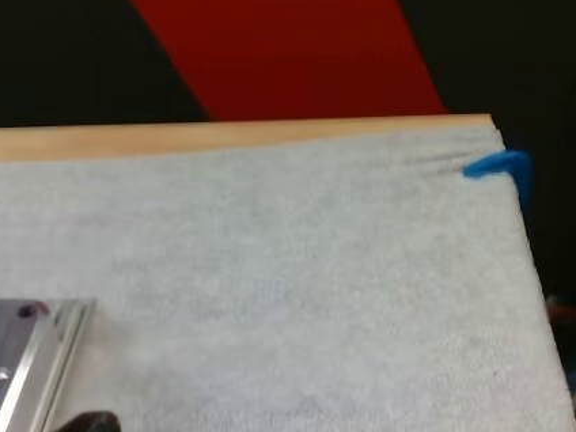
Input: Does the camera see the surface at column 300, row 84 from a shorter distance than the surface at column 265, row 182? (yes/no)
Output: No.
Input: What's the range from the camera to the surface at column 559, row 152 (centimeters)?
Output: About 110.2 centimeters.
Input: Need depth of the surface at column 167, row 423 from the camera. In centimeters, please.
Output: About 50.7 centimeters.
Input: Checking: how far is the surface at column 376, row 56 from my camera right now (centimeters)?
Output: About 101.5 centimeters.
